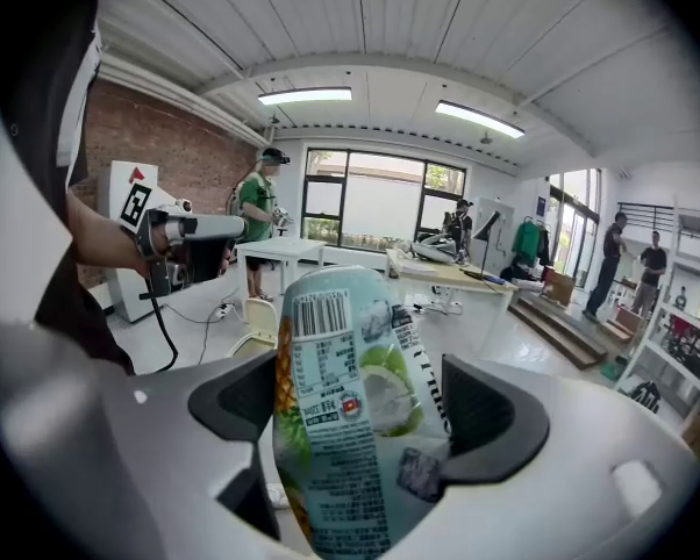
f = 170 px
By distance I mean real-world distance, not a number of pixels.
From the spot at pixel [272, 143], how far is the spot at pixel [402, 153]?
9.2ft
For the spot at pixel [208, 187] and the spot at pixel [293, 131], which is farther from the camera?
The spot at pixel [293, 131]
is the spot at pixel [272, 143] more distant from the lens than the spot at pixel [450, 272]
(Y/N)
Y
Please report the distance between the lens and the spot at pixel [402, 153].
9.7ft
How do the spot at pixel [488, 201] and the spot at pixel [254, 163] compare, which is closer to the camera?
The spot at pixel [488, 201]
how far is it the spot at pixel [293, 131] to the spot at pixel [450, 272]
12.7ft
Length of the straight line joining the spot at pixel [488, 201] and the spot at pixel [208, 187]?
16.0ft
